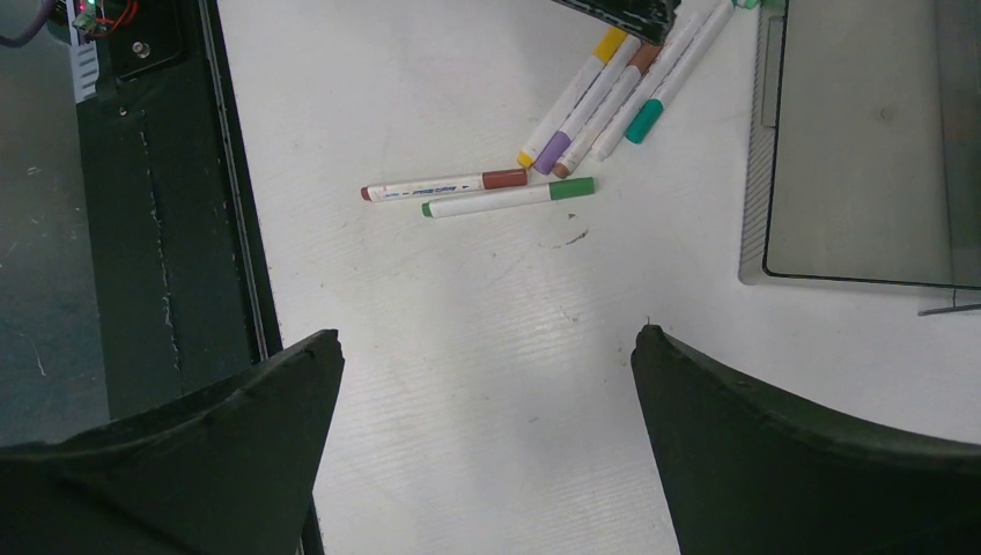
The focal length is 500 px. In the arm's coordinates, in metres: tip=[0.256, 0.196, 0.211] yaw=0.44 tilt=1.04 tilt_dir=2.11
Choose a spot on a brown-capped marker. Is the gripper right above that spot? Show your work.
Brown-capped marker: pixel (445, 185)
Where the gripper would land: (540, 351)
Error right in the picture ≈ -0.067 m
Error up in the picture ≈ 0.122 m
Picture right, in the arm's axes = (cos(yaw), sin(yaw)) = (cos(0.44), sin(0.44)) = (0.905, 0.426)
Picture up, in the arm's axes = (-sin(yaw), cos(yaw)) = (-0.426, 0.905)
Move = error right · picture right + error up · picture up = -0.067 · (0.905, 0.426) + 0.122 · (-0.426, 0.905) = (-0.113, 0.082) m
New position = tip + move = (0.256, 0.196) + (-0.113, 0.082) = (0.143, 0.278) m
Length of the move = √((-0.113)² + 0.082²) = 0.140 m
Lined up (within 0.02 m)? 0.140 ≥ 0.02, so no
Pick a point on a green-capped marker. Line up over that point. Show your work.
Green-capped marker: pixel (509, 198)
Where the gripper would land: (540, 351)
Error right in the picture ≈ -0.020 m
Error up in the picture ≈ 0.109 m
Picture right, in the arm's axes = (cos(yaw), sin(yaw)) = (cos(0.44), sin(0.44)) = (0.905, 0.426)
Picture up, in the arm's axes = (-sin(yaw), cos(yaw)) = (-0.426, 0.905)
Move = error right · picture right + error up · picture up = -0.020 · (0.905, 0.426) + 0.109 · (-0.426, 0.905) = (-0.065, 0.090) m
New position = tip + move = (0.256, 0.196) + (-0.065, 0.090) = (0.191, 0.286) m
Length of the move = √((-0.065)² + 0.090²) = 0.111 m
Lined up before moving (within 0.02 m)? 0.111 ≥ 0.02, so no
